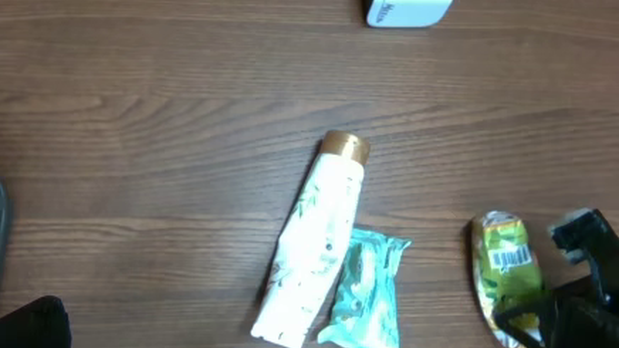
<question>What's the depth to the spot at (x=243, y=256)? Give it in inches.</question>
<answer>Around 18.1 in</answer>
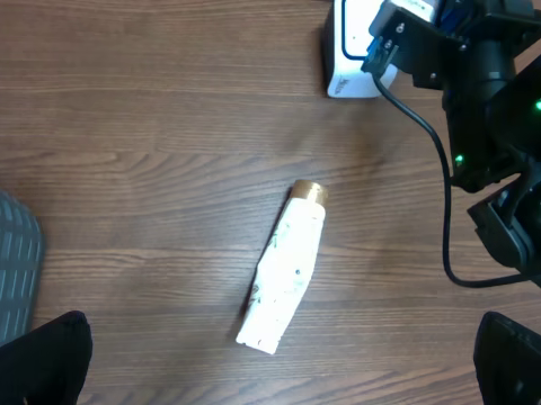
<question>What's the depth to the spot at (x=464, y=303)? Give it in inches.</question>
<answer>Around 19.5 in</answer>
